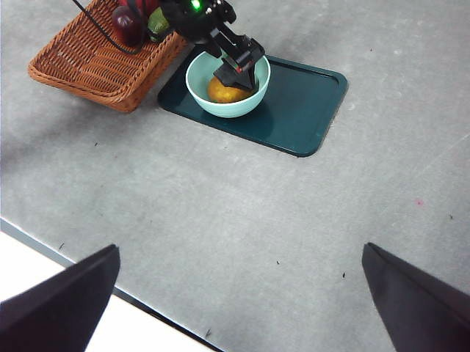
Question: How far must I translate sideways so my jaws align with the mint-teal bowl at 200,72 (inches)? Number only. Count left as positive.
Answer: 2.4

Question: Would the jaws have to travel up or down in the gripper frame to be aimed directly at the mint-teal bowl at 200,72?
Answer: up

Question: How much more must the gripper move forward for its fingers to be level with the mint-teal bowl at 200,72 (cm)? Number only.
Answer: 40.5

